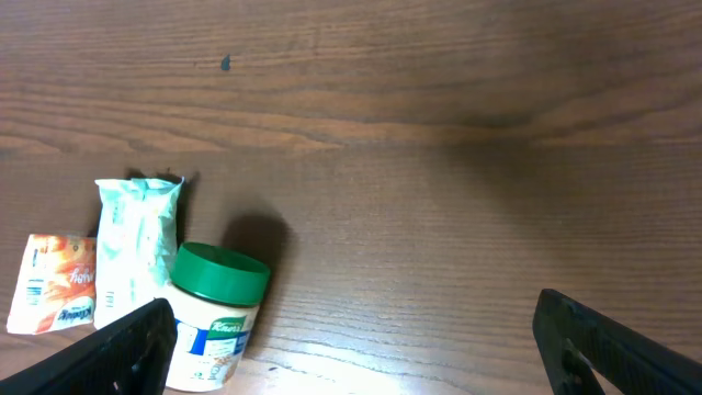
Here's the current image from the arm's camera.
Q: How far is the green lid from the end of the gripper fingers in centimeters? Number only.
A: 15.6
